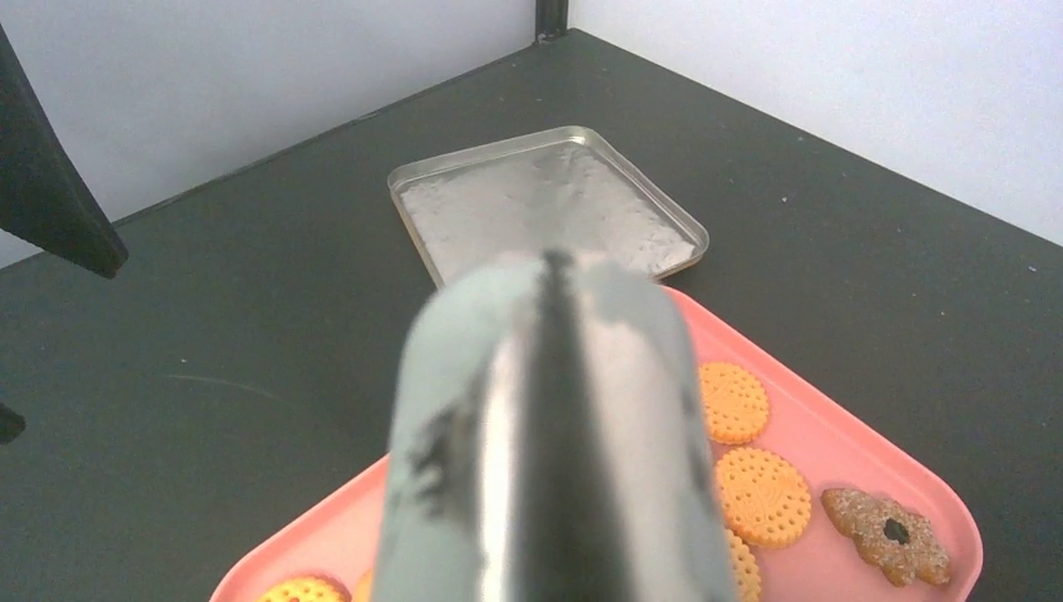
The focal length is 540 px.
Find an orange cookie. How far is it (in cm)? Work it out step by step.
Location: (765, 501)
Opposite edges: (754, 448), (775, 546)
Size in pixels = sqrt((775 - 754)**2 + (546 - 448)**2) = 100 px
Real size ~ 4.6 cm
Depth = focal length * real size / size in pixels = 540 * 4.6 / 100 = 24.8 cm
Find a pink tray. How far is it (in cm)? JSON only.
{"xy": [814, 571], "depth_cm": 24.6}
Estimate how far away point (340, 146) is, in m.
0.47
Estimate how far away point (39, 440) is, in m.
0.29
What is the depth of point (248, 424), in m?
0.29
